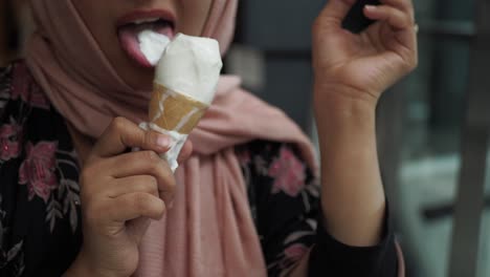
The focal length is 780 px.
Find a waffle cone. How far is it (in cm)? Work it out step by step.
Pixel: (175, 110)
Opposite edges: (150, 101), (199, 120)
Apparent size = √((199 - 150)² + (120 - 101)²) = 53 px
Actual size ≈ 4.8 cm
Depth = focal length · actual size / apparent size = 780 · 4.8 / 53 = 70.6 cm
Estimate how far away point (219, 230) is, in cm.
85.1
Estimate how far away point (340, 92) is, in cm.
80.4
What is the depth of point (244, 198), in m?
0.865
